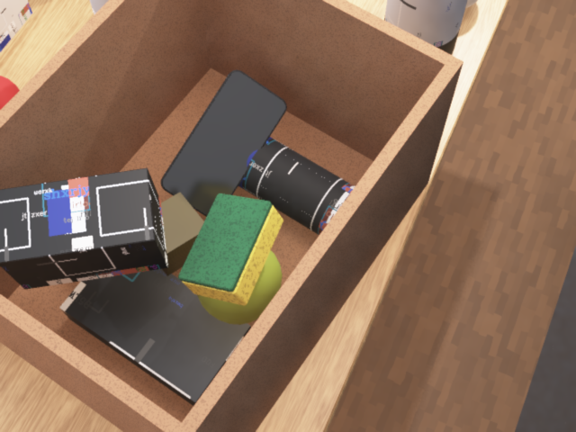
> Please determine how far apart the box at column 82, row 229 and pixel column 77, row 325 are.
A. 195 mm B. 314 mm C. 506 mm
A. 195 mm
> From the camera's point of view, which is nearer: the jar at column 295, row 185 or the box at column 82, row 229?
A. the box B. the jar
A. the box
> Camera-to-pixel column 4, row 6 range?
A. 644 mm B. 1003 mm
B. 1003 mm
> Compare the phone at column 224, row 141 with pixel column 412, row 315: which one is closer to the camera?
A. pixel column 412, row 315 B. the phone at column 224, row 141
B. the phone at column 224, row 141
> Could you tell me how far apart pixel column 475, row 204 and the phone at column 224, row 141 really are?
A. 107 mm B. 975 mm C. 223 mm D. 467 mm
B. 975 mm
